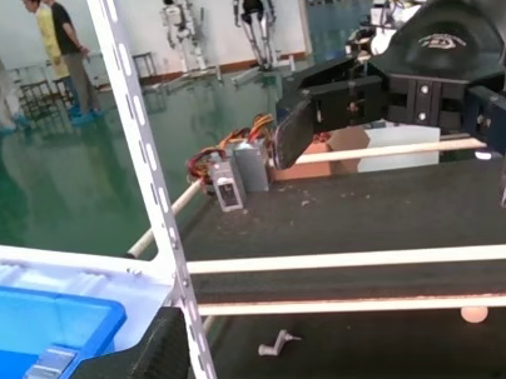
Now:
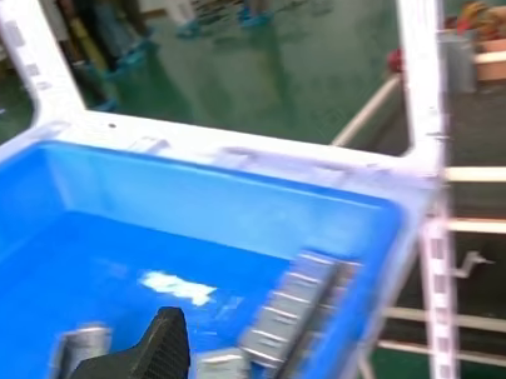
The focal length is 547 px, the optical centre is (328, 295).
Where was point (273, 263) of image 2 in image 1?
[25, 359]
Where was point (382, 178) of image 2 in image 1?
[137, 279]
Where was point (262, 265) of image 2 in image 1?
[14, 362]
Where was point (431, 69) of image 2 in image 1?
[156, 196]
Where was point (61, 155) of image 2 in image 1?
out of view
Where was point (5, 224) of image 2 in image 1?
out of view
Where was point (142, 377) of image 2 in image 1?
on the gripper
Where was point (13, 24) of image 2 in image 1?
out of view
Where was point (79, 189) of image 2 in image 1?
out of view
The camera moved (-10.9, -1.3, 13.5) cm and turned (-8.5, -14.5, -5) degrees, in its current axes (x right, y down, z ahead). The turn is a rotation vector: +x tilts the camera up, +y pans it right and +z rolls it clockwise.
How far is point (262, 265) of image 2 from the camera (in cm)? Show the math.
Match in image 1: (14, 362)
Lens distortion: small
Without the rotation = (14, 362) rotated by (8.5, 14.5, 5) degrees = (178, 259)
Disparity in x = 178 - 262 = -84 px
Pixels from centre = 178 - 328 = -150 px
Depth = (focal length * move right - pixels from centre * move ahead) / disparity = (547 * (-10.9) - (-150) * 13.5) / (-84) = (-5962.3 - (-2025)) / (-84) = -3937.3 / (-84) = 46.9 cm
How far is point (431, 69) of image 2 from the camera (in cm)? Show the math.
Match in image 1: (156, 196)
Lens distortion: small
Without the rotation = (156, 196) rotated by (8.5, 14.5, 5) degrees = (309, 107)
Disparity in x = 309 - 431 = -122 px
Pixels from centre = 309 - 328 = -19 px
Depth = (focal length * move right - pixels from centre * move ahead) / disparity = (547 * (-10.9) - (-19) * 13.5) / (-122) = (-5962.3 - (-256.5)) / (-122) = -5705.8 / (-122) = 46.8 cm
